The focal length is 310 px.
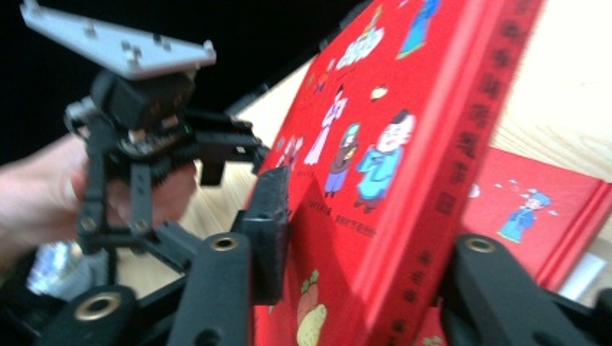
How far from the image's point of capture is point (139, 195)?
17.3cm

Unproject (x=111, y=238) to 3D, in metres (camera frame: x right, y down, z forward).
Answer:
(-0.096, 0.033, 0.154)

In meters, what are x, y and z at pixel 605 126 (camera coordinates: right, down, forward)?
(0.205, -0.032, 0.213)

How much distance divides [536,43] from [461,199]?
0.32 meters

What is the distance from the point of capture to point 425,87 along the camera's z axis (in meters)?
0.07

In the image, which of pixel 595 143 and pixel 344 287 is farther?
pixel 595 143

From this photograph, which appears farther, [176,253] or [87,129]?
[87,129]

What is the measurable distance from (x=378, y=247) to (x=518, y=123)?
0.795 ft

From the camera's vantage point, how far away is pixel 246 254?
0.07 metres

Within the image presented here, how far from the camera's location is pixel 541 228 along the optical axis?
0.15 meters

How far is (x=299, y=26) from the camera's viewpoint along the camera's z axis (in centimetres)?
141.6

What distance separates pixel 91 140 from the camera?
0.18 metres

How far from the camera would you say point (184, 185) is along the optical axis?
0.23m

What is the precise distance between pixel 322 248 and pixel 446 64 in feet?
0.17

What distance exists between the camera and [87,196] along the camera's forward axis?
16.2 centimetres

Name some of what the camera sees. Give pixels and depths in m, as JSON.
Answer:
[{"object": "book", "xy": [403, 144], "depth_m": 0.065}]

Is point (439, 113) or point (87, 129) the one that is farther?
point (87, 129)

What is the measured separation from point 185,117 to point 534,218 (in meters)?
0.23
